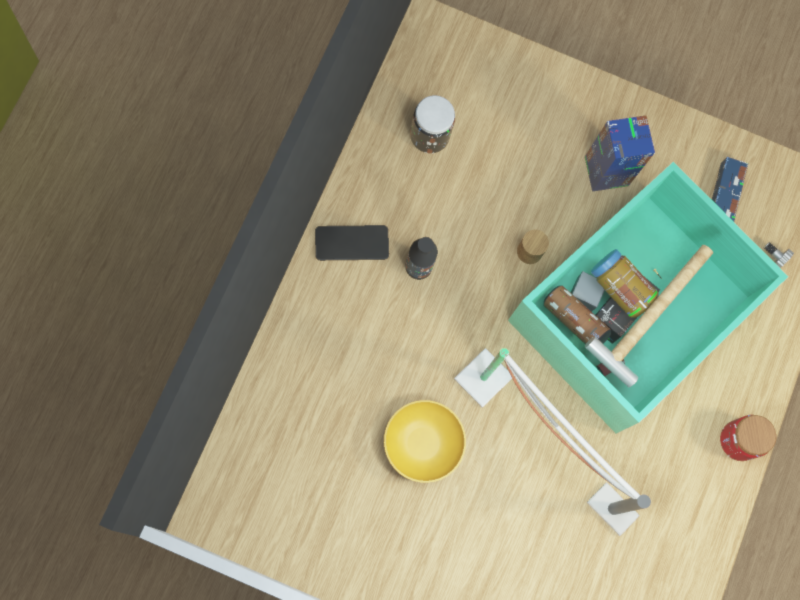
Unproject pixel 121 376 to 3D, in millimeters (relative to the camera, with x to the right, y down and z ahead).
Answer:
(-681, 187, 2911)

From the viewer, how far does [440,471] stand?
7.301 feet

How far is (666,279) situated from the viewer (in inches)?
92.83

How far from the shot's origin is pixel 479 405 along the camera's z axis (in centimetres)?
227.6

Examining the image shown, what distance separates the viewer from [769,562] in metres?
2.914

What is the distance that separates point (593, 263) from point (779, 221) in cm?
39.7

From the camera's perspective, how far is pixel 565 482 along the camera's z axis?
225.5 centimetres

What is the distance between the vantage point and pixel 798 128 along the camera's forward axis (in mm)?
3184

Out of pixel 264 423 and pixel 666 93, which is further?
pixel 666 93

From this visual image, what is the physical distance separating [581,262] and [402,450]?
20.28 inches

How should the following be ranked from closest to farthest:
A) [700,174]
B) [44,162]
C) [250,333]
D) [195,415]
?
[195,415]
[250,333]
[700,174]
[44,162]

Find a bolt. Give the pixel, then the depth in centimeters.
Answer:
[778, 254], 235.4 centimeters

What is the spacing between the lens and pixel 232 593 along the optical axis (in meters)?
2.812

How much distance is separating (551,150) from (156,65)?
1.209 m

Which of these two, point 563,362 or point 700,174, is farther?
point 700,174

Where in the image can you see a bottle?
(421,258)

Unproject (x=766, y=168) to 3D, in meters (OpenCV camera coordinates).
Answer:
(0.748, -0.268, 2.430)

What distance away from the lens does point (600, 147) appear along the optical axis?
7.505 ft

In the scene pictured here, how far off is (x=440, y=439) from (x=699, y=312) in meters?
0.574
